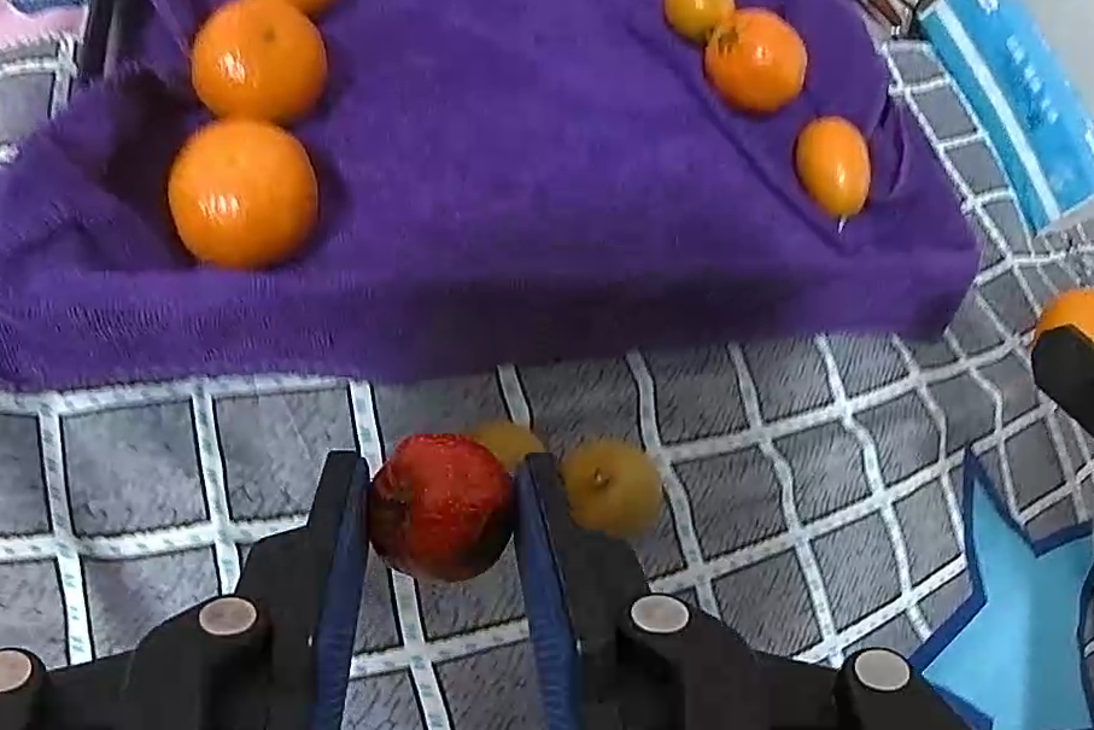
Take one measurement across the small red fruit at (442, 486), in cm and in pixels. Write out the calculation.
Physical size ≈ 2.3 cm
Endpoints: (432, 578), (449, 435)
Size in pixels = √((449 - 432)² + (578 - 435)²) = 144 px
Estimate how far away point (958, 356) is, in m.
0.259
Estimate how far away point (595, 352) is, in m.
0.213
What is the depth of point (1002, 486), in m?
0.233
